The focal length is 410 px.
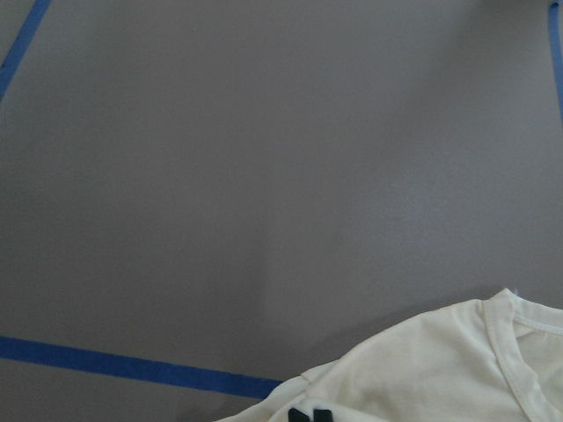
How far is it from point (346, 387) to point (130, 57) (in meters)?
0.247

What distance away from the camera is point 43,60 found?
0.266m

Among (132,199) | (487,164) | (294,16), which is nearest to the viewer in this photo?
(132,199)

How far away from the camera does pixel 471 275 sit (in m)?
0.254

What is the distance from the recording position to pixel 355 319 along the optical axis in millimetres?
233

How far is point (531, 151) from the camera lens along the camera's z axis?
0.296 meters

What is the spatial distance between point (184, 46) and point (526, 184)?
0.847 ft

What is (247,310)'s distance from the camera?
0.741ft

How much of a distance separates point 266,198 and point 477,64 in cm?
20.7

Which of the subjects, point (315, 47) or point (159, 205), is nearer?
point (159, 205)

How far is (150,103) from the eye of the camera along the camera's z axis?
266 mm

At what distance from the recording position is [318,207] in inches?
10.00

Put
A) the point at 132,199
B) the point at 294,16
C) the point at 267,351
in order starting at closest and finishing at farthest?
the point at 267,351 < the point at 132,199 < the point at 294,16

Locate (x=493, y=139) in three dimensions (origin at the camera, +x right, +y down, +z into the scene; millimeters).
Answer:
(152, -54, 295)

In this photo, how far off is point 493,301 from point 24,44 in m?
0.339

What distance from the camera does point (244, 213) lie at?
0.809 ft

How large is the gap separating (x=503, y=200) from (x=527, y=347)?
0.096 m

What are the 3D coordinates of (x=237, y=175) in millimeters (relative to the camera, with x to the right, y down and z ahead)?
(-27, -24, 255)

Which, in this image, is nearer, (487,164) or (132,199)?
(132,199)

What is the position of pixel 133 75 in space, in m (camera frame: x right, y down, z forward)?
(-0.099, -0.092, 0.272)

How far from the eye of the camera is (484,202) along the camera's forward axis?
27.4 cm

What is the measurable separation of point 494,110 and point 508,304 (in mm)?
148

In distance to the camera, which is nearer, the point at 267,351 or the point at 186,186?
the point at 267,351
